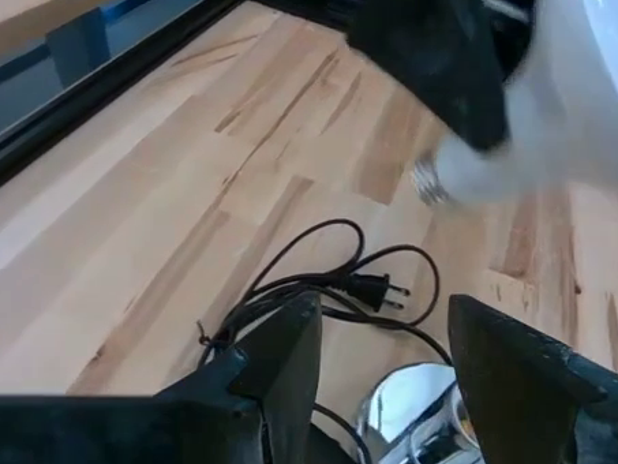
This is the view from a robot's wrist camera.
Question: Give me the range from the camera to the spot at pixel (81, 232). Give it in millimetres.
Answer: 320 millimetres

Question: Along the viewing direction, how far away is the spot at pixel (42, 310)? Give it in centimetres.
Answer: 27.9 centimetres

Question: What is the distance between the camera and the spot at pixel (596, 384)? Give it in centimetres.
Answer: 5.9 centimetres

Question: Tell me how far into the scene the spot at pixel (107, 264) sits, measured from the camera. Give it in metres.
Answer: 0.307 metres

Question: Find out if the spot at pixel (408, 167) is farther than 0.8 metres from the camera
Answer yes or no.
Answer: no

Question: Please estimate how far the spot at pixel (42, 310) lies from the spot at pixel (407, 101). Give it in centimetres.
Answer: 40.1 centimetres

